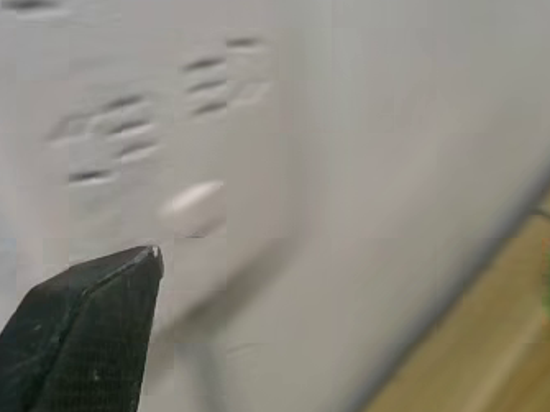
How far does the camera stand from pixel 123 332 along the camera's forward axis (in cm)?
8.6

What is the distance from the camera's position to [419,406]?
37.2 centimetres

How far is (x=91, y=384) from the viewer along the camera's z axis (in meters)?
0.07

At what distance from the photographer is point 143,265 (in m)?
0.10

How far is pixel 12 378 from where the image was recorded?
2.60 inches

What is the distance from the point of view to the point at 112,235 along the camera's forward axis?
187 mm

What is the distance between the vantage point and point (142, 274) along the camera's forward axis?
96 millimetres

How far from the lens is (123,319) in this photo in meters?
0.09
